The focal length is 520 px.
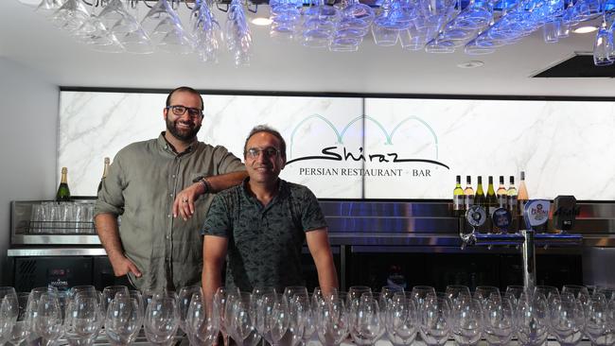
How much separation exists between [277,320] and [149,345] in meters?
0.38

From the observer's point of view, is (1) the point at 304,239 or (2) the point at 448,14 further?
(1) the point at 304,239

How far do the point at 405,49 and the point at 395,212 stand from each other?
1.57 meters

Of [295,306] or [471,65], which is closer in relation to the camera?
[295,306]

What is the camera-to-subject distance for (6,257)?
366 centimetres

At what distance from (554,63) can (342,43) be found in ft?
7.20

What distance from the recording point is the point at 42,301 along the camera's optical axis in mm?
1242

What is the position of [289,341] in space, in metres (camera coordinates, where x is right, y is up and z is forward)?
(-0.04, -0.40, 1.25)

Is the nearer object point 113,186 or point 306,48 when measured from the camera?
point 113,186

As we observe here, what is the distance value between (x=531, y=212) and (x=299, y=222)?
98cm

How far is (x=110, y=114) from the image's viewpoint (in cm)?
431

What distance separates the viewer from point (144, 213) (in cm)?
244

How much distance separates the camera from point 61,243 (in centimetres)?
373

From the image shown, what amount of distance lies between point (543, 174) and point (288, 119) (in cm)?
221

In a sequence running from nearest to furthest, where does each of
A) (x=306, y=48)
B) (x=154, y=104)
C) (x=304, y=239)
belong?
(x=304, y=239) < (x=306, y=48) < (x=154, y=104)

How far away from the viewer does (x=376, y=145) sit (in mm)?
4438

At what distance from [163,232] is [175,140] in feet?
1.43

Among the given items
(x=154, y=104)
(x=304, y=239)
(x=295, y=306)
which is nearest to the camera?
(x=295, y=306)

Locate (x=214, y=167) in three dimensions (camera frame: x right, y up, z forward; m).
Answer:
(-0.45, 0.03, 2.52)

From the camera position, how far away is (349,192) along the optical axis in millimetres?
4426

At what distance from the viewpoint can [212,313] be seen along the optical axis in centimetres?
126

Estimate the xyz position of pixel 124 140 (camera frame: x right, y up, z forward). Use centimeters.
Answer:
(-150, 27, 430)

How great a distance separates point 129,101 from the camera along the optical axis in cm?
431
